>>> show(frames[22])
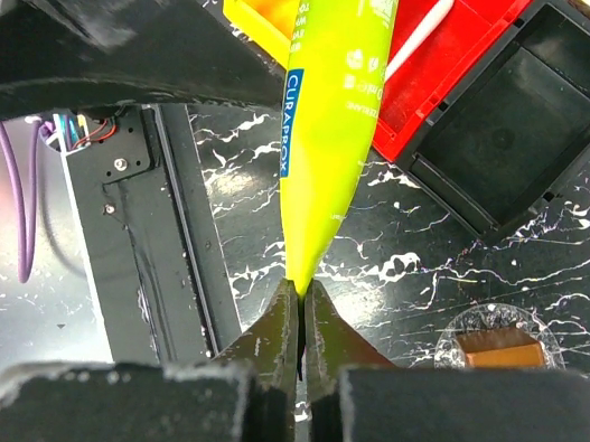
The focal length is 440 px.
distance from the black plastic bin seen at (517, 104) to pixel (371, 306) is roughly 0.25 m
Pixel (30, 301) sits 0.54 m from the camera.
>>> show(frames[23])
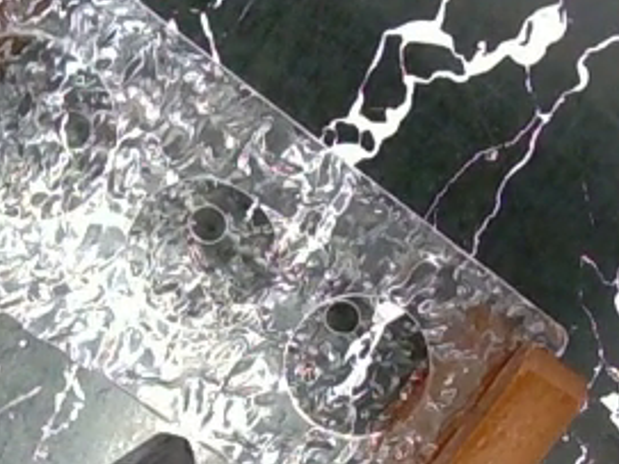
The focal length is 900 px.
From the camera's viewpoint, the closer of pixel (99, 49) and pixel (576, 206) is pixel (99, 49).
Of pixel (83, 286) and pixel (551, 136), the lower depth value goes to pixel (83, 286).
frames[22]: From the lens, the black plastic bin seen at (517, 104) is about 0.42 m away.
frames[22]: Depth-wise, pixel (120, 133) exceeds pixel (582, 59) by 0.15 m.
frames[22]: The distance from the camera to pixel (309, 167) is 0.13 m.
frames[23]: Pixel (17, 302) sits 0.21 m from the camera.
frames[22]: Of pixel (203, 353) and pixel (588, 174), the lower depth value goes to pixel (588, 174).
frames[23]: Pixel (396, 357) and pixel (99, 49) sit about 0.10 m from each other.
